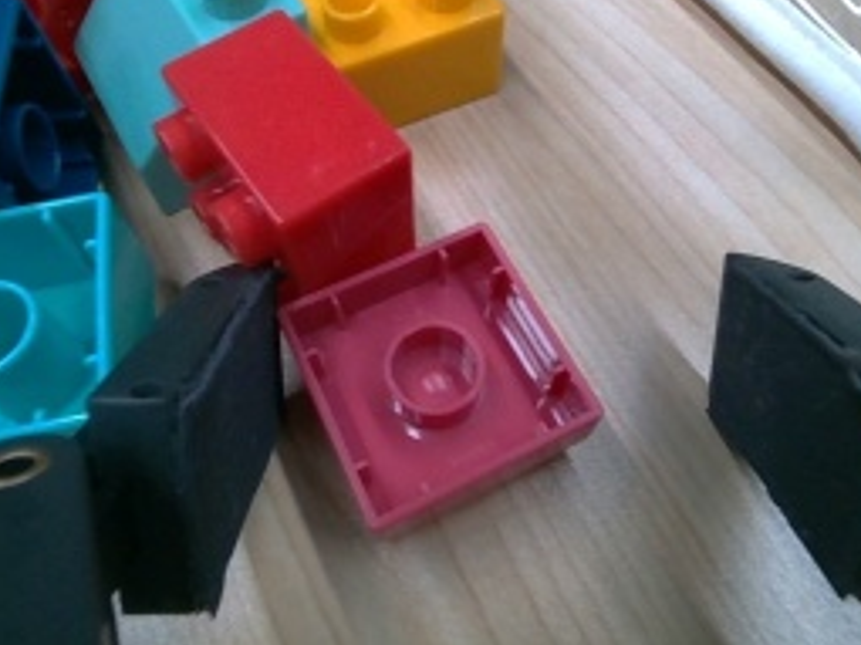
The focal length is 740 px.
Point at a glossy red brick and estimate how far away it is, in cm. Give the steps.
Position in the image: (281, 146)
Endpoints: (226, 38), (350, 270)
Span in the image = √((350 - 226)² + (270 - 38)²) = 263 px
Physical span ≈ 3.6 cm
Depth = focal length · physical span / span in the image = 740 · 3.6 / 263 = 10.1 cm
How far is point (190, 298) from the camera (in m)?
0.077
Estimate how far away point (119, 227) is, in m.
0.099
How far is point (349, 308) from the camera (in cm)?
9.9
